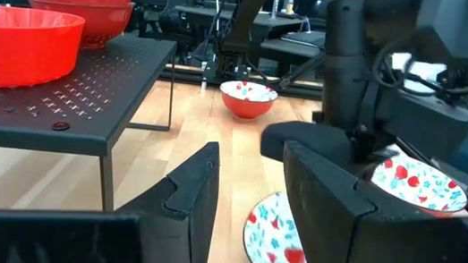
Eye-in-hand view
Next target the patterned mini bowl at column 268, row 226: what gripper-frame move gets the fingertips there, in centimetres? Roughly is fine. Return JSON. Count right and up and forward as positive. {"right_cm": 4, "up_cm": -15, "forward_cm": 13}
